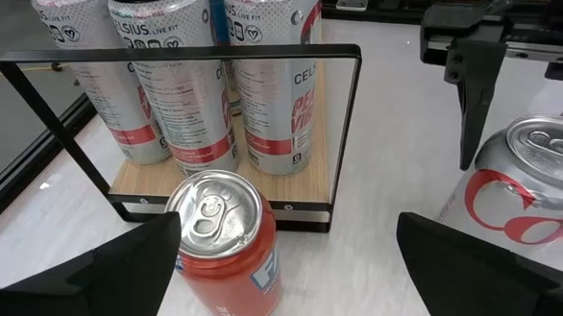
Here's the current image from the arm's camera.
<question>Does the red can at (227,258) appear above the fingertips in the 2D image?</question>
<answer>no</answer>
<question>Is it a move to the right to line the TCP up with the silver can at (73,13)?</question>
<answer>no</answer>
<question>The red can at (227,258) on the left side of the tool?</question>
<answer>yes</answer>
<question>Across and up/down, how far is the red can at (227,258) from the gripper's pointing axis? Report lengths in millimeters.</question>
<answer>25 mm to the left, 38 mm down</answer>
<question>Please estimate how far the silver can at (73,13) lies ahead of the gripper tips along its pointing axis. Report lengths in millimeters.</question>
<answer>108 mm</answer>
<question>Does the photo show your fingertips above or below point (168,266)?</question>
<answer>above</answer>
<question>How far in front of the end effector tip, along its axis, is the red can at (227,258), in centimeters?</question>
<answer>3.2 cm</answer>
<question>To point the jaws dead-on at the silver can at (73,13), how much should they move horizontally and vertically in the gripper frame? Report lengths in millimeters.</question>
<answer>121 mm to the left, 81 mm up</answer>
